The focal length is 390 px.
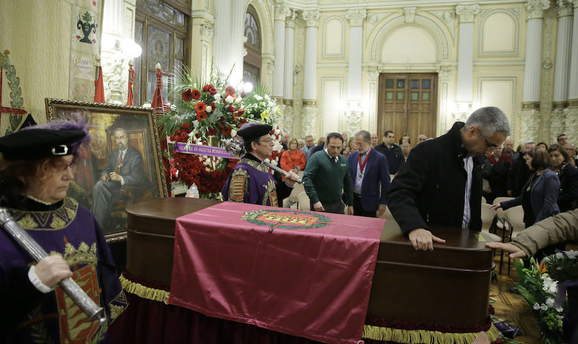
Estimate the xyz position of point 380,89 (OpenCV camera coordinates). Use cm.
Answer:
(327, -295, 1410)

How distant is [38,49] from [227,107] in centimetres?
152

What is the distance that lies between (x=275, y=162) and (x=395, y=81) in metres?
11.3

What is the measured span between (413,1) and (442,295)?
13.6 m

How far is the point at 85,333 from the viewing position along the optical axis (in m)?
1.51

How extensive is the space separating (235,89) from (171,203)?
1627 millimetres

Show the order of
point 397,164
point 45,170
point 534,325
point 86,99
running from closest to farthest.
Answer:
point 45,170, point 86,99, point 534,325, point 397,164

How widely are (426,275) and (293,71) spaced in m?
12.8

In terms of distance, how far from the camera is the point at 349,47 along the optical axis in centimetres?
1393

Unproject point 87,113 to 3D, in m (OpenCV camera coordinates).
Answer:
(-1.33, -0.38, 2.61)

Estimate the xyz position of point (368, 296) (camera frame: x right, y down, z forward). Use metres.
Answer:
(0.36, 0.57, 1.82)

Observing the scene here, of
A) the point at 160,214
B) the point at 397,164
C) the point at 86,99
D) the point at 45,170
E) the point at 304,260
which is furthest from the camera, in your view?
the point at 397,164

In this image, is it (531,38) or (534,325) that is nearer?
(534,325)

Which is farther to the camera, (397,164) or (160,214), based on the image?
(397,164)

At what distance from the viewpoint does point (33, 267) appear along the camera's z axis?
3.96 feet

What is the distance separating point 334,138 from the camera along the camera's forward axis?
4477 millimetres

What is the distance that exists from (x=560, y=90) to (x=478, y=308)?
43.7 ft

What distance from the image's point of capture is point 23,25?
2.25m

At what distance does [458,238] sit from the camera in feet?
6.37

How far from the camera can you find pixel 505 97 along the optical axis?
42.9 feet

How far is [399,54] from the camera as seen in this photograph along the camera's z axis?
13719mm

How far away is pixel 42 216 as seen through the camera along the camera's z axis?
1.41 metres

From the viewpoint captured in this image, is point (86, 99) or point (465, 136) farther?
point (86, 99)
